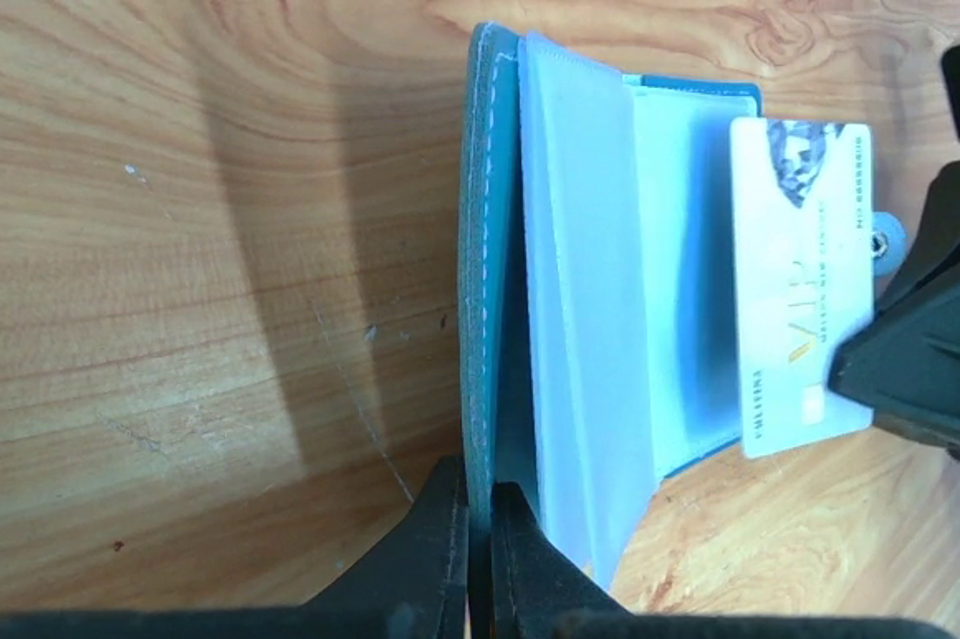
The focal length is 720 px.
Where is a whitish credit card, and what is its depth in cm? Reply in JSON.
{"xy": [803, 214], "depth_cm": 18.0}
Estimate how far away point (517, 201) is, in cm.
10.5
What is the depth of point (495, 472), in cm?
11.8
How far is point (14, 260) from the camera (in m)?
0.098
